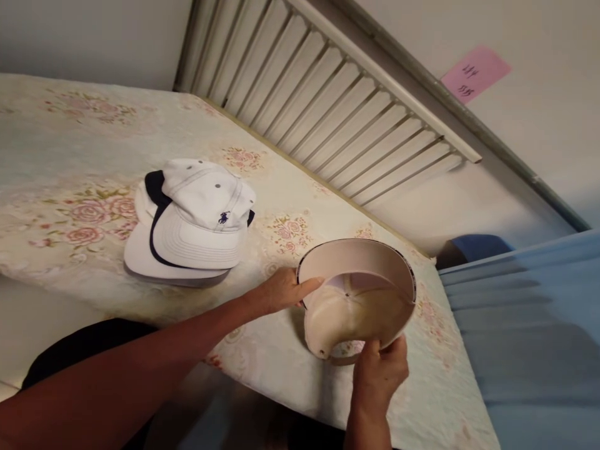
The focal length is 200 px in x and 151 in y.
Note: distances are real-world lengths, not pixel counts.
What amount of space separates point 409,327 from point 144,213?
2.479 feet

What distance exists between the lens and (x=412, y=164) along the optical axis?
0.83m

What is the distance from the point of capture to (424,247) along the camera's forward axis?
1.17 meters

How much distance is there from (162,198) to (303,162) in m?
0.77

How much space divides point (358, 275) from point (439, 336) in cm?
53.3

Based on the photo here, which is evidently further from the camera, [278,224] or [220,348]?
[278,224]

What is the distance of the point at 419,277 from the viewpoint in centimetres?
84.6

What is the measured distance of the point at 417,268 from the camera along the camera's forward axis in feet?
2.95

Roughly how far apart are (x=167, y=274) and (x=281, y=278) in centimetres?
16.1

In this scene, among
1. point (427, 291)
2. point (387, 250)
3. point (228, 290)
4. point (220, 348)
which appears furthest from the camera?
point (427, 291)

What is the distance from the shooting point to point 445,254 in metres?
1.11

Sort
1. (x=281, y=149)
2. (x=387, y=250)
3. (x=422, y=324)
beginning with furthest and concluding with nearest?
(x=281, y=149) > (x=422, y=324) > (x=387, y=250)

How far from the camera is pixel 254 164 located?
0.70 m

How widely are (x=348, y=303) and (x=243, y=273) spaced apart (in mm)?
236

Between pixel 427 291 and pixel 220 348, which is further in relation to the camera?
pixel 427 291

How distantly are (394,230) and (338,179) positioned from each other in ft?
1.57

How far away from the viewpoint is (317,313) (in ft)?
1.33

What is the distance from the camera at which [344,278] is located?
410mm

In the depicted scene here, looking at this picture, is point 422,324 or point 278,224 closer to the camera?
point 278,224

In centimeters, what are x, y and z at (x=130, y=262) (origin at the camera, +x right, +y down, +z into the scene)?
(-24.2, 7.2, 28.8)

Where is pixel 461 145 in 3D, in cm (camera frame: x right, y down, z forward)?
(58.6, -38.4, 72.8)

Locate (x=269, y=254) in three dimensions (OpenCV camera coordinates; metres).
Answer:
(-0.071, 0.092, 0.470)

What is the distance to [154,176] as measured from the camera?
0.34 m
